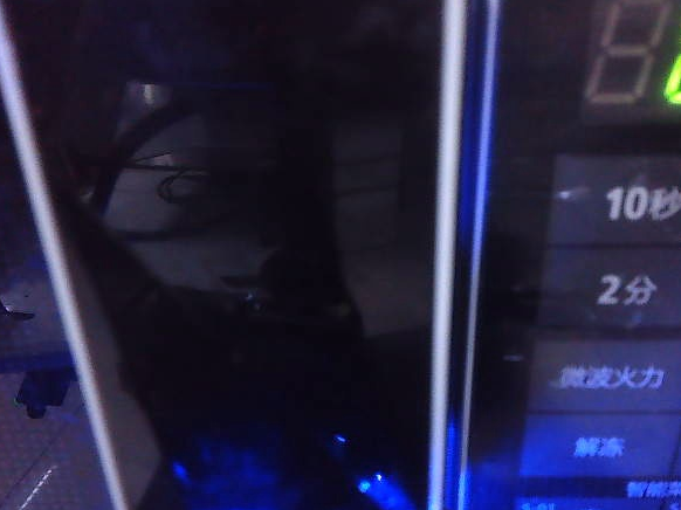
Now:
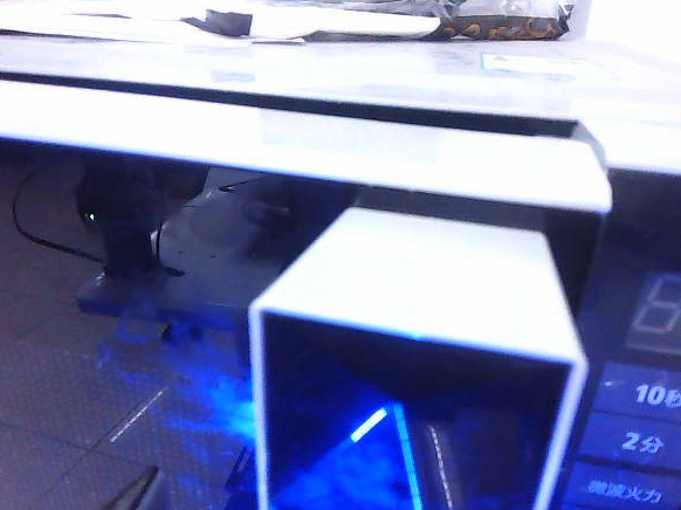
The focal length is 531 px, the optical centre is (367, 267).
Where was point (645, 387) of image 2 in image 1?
[619, 192]
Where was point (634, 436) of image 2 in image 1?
[614, 281]
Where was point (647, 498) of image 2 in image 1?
[645, 382]
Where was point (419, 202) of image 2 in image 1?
out of view
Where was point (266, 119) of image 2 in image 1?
out of view
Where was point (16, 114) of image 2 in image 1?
out of view
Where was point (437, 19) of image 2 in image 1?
out of view
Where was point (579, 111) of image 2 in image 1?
out of view
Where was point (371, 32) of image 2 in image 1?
out of view
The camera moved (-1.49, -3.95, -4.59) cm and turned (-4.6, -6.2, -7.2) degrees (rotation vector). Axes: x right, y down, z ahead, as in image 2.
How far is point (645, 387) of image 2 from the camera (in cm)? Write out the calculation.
Same point in image 1: (619, 192)
Lens distortion: small
Corrected for the turn = (619, 192) rotated by (4.6, 6.2, 7.2) degrees = (708, 181)
Parallax in y = 181 − 387 = -206 px
Pixels from centre = 181 − 267 = -86 px
Depth = (focal length × move down − pixels from centre × move ahead) ÷ parallax = (531 × (-3.95) − (-86) × (-4.59)) ÷ (-206) = (-2097.45 − 394.74) ÷ (-206) = -2492.19 ÷ (-206) = 12.1 cm
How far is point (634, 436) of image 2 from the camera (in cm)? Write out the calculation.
Same point in image 1: (614, 281)
Lens distortion: small
Corrected for the turn = (614, 281) rotated by (4.6, 6.2, 7.2) degrees = (686, 274)
Parallax in y = 274 − 436 = -162 px
Pixels from centre = 274 − 267 = 7 px
Depth = (focal length × move down − pixels from centre × move ahead) ÷ parallax = (531 × (-3.95) − 7 × (-4.59)) ÷ (-162) = (-2097.45 − (-32.13)) ÷ (-162) = -2065.32 ÷ (-162) = 12.7 cm
